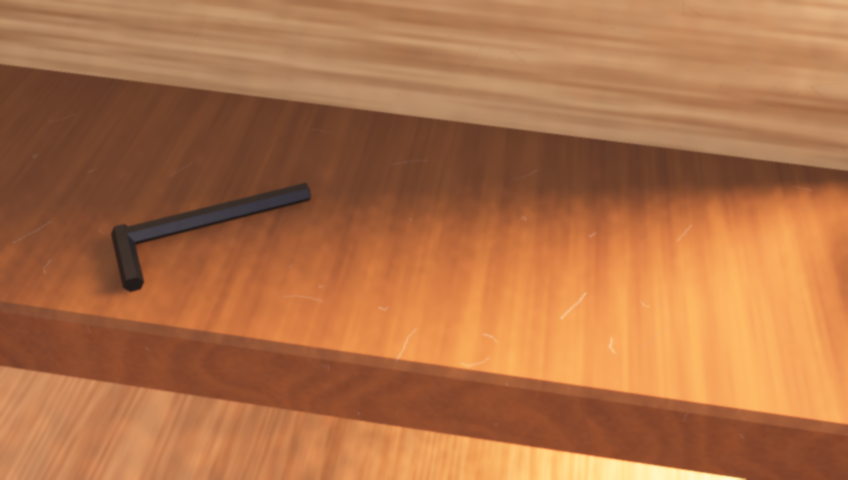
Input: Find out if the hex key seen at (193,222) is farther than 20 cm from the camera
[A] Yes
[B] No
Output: [A]
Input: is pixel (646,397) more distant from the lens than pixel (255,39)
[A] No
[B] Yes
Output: [A]
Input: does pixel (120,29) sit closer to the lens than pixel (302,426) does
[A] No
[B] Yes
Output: [B]
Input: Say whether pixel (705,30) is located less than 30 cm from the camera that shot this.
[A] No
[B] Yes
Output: [B]
